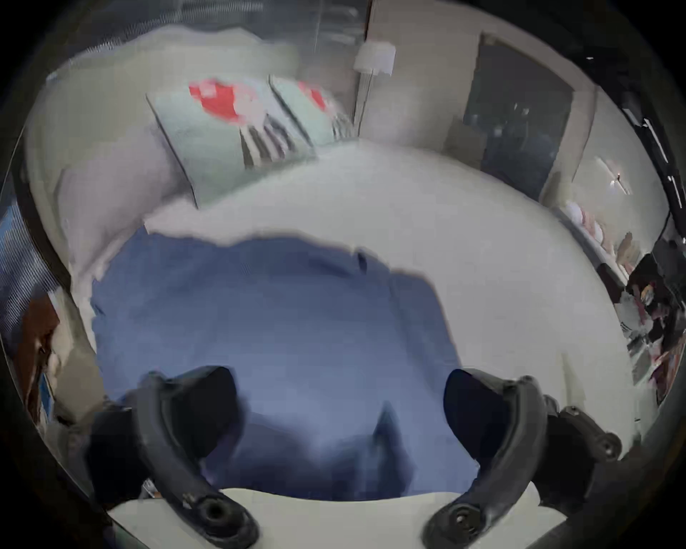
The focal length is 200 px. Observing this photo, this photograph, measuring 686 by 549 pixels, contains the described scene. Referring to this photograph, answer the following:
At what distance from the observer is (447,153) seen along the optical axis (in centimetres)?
146.8

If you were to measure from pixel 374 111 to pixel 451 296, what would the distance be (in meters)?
2.741

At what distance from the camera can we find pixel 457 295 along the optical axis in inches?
9.61

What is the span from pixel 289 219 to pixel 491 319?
34.0 centimetres

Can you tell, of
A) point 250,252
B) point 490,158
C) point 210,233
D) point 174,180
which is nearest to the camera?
point 250,252

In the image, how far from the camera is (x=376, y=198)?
410 mm

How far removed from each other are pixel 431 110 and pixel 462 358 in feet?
9.156

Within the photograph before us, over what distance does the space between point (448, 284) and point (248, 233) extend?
30.2cm

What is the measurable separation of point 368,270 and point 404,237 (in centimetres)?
12.0

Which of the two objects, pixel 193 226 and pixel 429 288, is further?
pixel 193 226

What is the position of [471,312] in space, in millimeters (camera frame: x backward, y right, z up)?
(-227, 166, -49)

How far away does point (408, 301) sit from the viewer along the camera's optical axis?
22.1 cm

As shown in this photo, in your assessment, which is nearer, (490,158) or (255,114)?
(255,114)

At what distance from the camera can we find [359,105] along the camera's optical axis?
2.013 m

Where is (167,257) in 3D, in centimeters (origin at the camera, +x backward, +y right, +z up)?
(-21.9, -25.1, 2.4)

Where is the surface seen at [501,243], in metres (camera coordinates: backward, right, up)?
(-0.362, 0.353, 0.068)

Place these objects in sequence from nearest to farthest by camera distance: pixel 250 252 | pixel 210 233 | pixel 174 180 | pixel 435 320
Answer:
pixel 435 320 < pixel 250 252 < pixel 210 233 < pixel 174 180

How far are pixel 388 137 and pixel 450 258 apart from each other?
2588 millimetres

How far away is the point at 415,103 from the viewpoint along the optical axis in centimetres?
179.1

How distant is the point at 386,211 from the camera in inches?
14.74

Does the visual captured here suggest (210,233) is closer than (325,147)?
Yes

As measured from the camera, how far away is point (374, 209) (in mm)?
374

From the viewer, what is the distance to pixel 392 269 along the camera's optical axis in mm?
264
